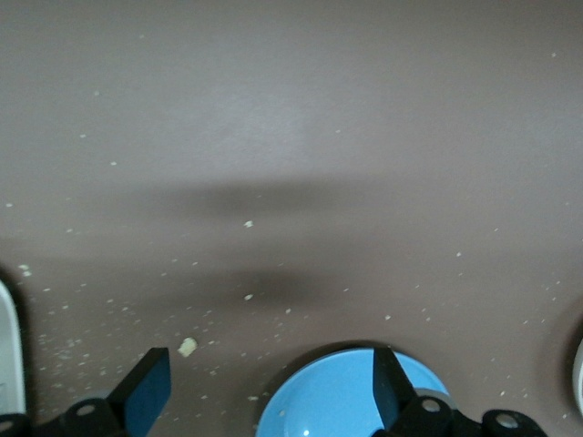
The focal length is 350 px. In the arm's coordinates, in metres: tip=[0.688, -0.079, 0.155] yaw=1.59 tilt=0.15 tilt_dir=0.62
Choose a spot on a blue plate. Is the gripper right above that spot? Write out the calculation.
Blue plate: pixel (326, 400)
Where the gripper would land: (268, 253)
Error right in the picture ≈ 0.054 m
Error up in the picture ≈ -0.154 m
Picture right, in the arm's axes = (cos(yaw), sin(yaw)) = (cos(1.59), sin(1.59)) = (-0.019, 1.000)
Picture up, in the arm's axes = (-sin(yaw), cos(yaw)) = (-1.000, -0.019)
Move = error right · picture right + error up · picture up = 0.054 · (-0.019, 1.000) + (-0.154) · (-1.000, -0.019) = (0.153, 0.057) m
Target = tip + move = (0.688, -0.079) + (0.153, 0.057) = (0.841, -0.022) m
Length of the move = √(0.153² + 0.057²) = 0.163 m
Lined up (within 0.02 m)? 0.163 ≥ 0.02, so no
